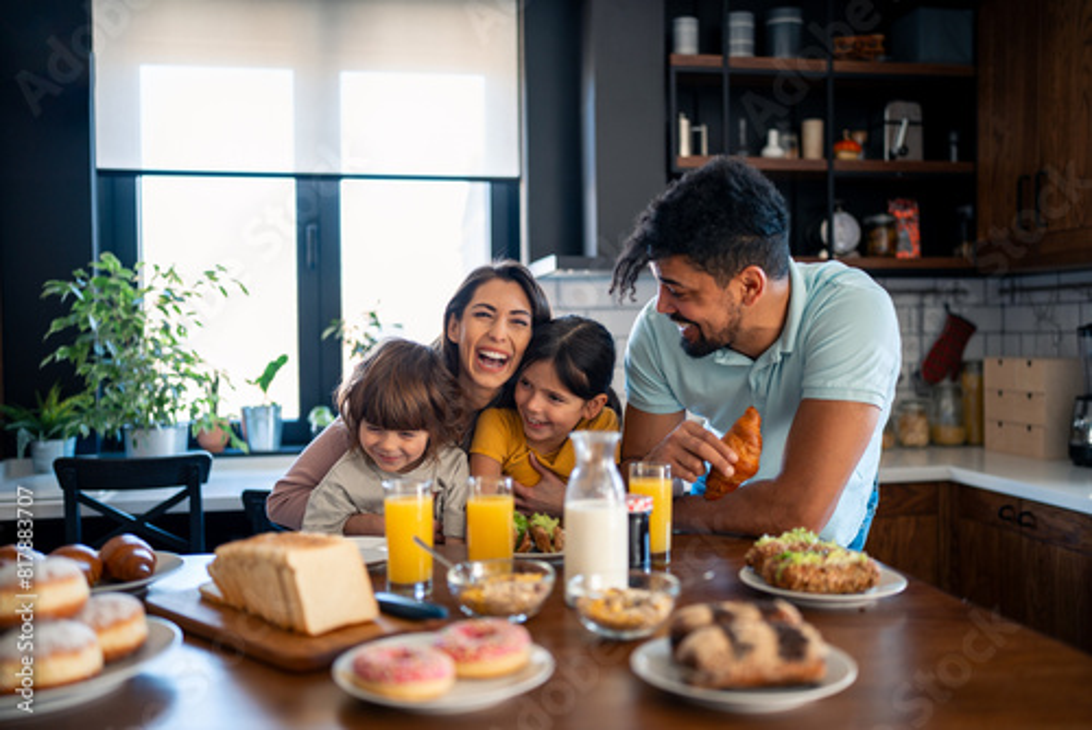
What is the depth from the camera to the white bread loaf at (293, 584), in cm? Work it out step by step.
Edge pixels: (212, 582), (371, 582)
Physical size across the view ≈ 20.0 cm
Size in pixels = 371 - 212 = 159 px
Focal length ≈ 940 px
Distance from the camera = focal length * physical size / size in pixels = 940 * 20.0 / 159 = 118.2 cm
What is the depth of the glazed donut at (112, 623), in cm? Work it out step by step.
Edge pixels: (94, 594), (131, 653)
Physical size across the view ≈ 7.9 cm
Size in pixels = sqrt((131 - 94)^2 + (653 - 594)^2) = 70 px
Distance from the camera = focal length * physical size / size in pixels = 940 * 7.9 / 70 = 106.1 cm
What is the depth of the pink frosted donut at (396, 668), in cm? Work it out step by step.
Edge pixels: (350, 668), (455, 676)
Physical size across the view ≈ 10.4 cm
Size in pixels = sqrt((455 - 350)^2 + (676 - 668)^2) = 105 px
Distance from the camera = focal length * physical size / size in pixels = 940 * 10.4 / 105 = 93.1 cm
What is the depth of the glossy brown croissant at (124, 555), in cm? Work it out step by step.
Edge pixels: (99, 557), (156, 557)
Physical size across the view ≈ 8.6 cm
Size in pixels = 156 - 99 = 57 px
Distance from the camera = focal length * physical size / size in pixels = 940 * 8.6 / 57 = 141.8 cm
